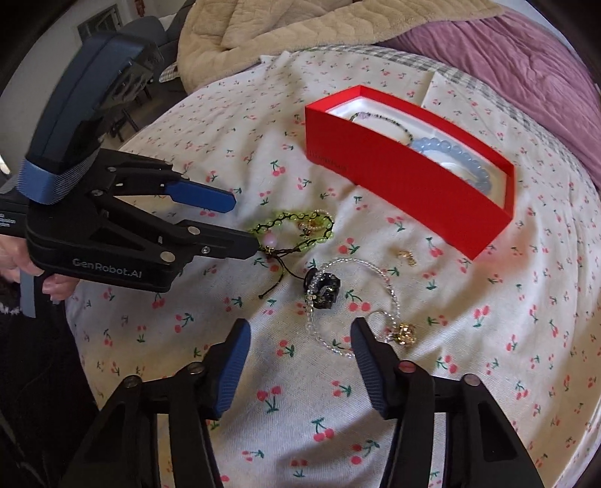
Input: If you stretched a string from the black charm near x=326, y=291 straight to the pink bead near x=270, y=239, how long would it be? In cm, please. Round it.
Output: 6 centimetres
Input: The pink bead near x=270, y=239 vs the spot at x=452, y=187: how much deeper into the scene is the first? In cm, please. Round it.
Output: 5 centimetres
Input: How far away does the small gold earring near x=407, y=257 sit from the point where this was shot? In cm, please. Round it.
Output: 15 centimetres
Input: How far away does the black charm near x=326, y=291 sit from the point where this was shot? In cm, please. Round it.
Output: 14 centimetres
Input: Which of the spot at x=285, y=366 and the spot at x=372, y=151 is the camera farther from?
Output: the spot at x=372, y=151
